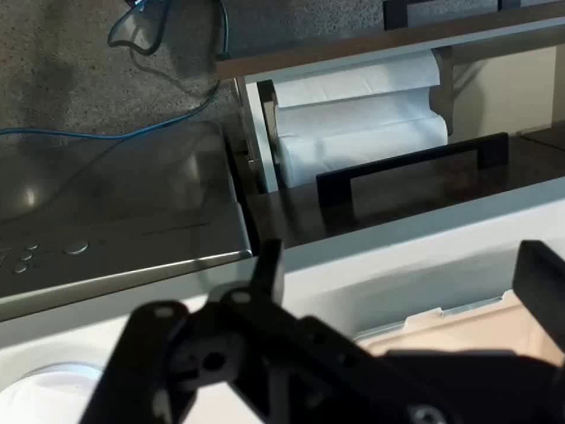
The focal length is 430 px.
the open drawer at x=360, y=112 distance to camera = 590 millimetres
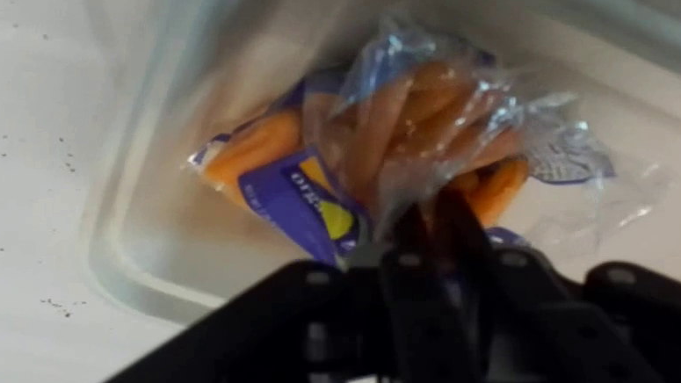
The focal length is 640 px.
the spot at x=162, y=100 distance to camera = 198 millimetres
